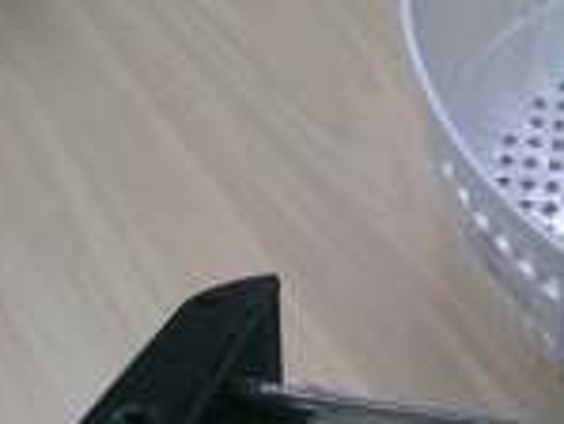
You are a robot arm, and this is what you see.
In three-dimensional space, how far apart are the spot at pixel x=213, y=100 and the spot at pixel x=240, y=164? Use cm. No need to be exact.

Around 3 cm, point to point.

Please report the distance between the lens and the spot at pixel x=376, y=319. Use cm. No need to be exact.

Close to 27 cm.

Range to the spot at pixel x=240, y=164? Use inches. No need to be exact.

The spot at pixel x=240, y=164 sits about 12 in away.

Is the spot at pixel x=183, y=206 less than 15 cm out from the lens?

no

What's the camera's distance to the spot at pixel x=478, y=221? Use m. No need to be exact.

The spot at pixel x=478, y=221 sits about 0.20 m away.

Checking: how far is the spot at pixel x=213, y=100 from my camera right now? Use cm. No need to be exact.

About 32 cm from the camera.

